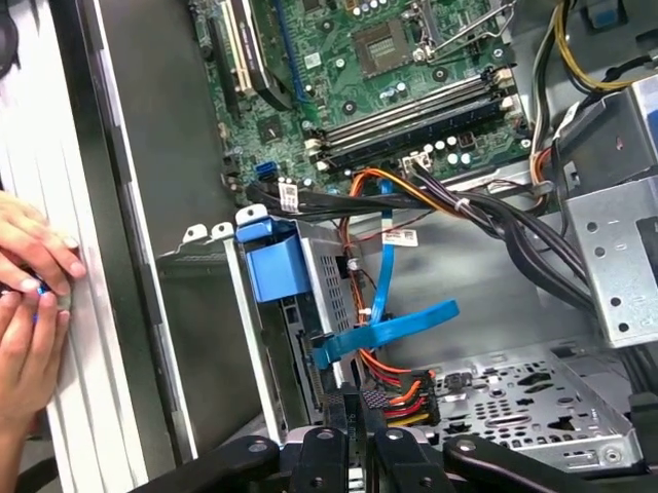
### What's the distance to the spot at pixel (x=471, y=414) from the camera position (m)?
0.239 metres

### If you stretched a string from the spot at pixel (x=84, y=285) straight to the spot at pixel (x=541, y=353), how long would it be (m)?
0.448 metres

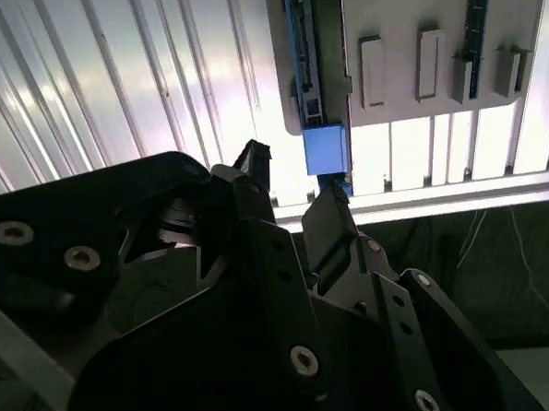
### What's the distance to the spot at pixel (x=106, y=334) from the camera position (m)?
0.068 metres

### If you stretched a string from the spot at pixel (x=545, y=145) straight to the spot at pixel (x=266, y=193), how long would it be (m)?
0.356 metres

